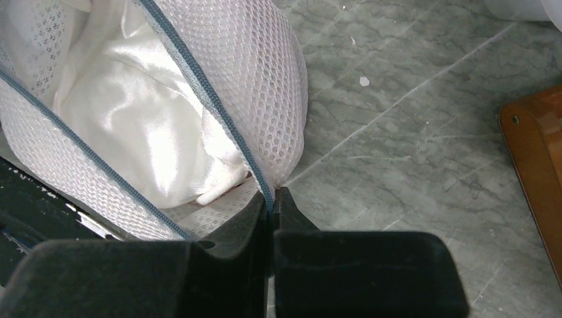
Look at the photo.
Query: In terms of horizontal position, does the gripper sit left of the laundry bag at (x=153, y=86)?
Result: no
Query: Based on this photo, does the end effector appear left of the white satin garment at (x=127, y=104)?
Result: no
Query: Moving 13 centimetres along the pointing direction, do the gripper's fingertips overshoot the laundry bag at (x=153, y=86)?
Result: yes
